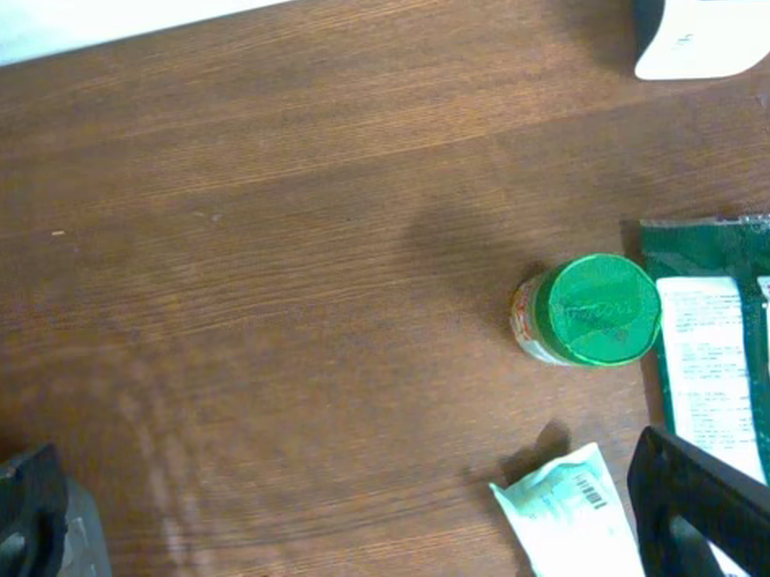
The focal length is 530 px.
For alignment with the barcode, how much vertical motion in the tool frame does the gripper need?
Down by 20.1 cm.
Relative to where the hand is now, is the barcode left or right?
Right.
How far into the scene is the barcode, counting from the camera?
33.9 cm.
